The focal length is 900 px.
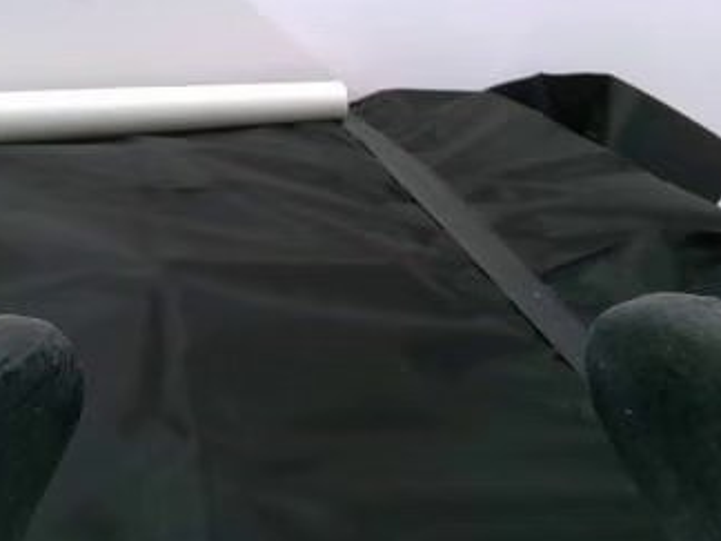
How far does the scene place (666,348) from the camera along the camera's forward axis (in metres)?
0.09

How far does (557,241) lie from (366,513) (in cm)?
21.2

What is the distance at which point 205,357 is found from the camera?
0.31m

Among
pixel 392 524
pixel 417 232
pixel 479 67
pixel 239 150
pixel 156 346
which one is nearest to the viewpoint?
pixel 392 524

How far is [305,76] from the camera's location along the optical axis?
25.60 inches

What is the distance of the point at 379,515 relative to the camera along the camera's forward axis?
0.24 m

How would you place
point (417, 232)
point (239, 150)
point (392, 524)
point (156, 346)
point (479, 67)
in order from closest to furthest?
point (392, 524) → point (156, 346) → point (417, 232) → point (239, 150) → point (479, 67)

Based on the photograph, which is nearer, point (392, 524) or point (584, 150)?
point (392, 524)

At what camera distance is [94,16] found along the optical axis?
594 millimetres

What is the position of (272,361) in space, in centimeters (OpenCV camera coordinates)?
(-3.1, 3.1, 31.0)

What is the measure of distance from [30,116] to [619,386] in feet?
1.81

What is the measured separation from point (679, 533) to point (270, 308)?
10.46 inches

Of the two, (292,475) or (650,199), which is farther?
(650,199)

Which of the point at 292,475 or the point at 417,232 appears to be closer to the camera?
the point at 292,475

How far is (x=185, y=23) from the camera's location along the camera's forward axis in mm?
613

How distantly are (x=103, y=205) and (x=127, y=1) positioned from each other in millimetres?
214

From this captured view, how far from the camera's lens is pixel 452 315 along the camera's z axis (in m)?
0.35

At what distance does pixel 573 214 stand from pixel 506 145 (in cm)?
11.9

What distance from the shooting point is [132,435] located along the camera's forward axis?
266mm

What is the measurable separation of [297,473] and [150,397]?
61mm

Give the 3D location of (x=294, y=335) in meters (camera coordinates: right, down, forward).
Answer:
(-0.025, 0.023, 0.330)

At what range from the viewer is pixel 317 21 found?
2.089 ft

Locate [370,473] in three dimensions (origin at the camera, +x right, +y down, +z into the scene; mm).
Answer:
(2, 57, 256)
